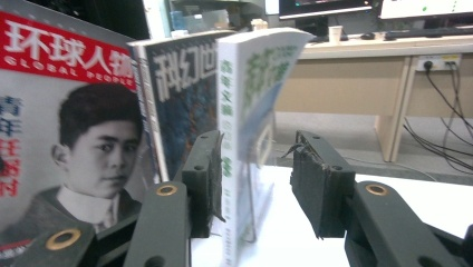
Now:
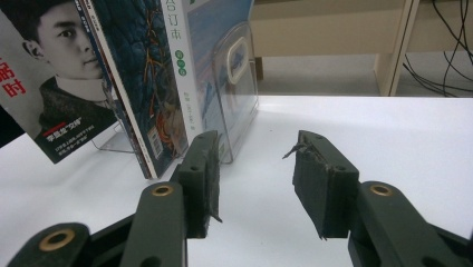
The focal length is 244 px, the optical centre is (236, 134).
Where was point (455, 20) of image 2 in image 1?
[449, 91]
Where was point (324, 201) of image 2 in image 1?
on the gripper
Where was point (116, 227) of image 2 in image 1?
on the gripper
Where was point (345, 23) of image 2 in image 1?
[347, 87]
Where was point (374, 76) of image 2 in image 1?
[375, 134]
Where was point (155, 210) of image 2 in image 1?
on the gripper
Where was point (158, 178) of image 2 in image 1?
hidden
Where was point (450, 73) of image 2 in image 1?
[449, 137]
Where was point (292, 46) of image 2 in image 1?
[298, 103]
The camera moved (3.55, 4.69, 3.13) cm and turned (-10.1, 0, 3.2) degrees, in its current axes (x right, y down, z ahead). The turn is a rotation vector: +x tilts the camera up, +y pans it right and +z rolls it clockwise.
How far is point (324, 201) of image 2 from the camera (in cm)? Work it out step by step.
In image 1: it moves with the camera, so can't triangulate
Depth by eye ≈ 7.4 cm
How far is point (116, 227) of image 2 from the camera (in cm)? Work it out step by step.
In image 1: it moves with the camera, so can't triangulate
Depth by eye ≈ 6.4 cm
